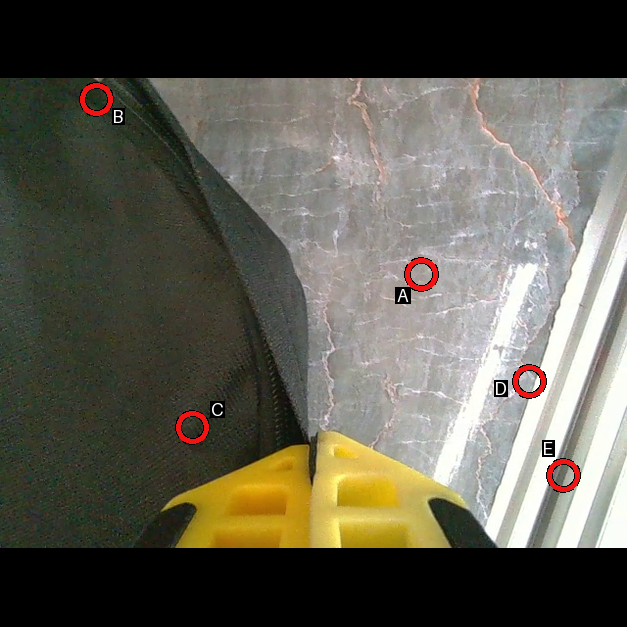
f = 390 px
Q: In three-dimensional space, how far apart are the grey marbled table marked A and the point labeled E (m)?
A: 0.124 metres
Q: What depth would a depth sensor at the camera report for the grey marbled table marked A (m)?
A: 0.206 metres
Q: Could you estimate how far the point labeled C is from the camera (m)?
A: 0.170 metres
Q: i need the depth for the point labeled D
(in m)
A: 0.199 metres
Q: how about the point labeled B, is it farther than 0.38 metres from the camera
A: no
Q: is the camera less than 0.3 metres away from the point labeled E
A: yes
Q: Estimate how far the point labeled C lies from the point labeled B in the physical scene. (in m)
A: 0.170 metres
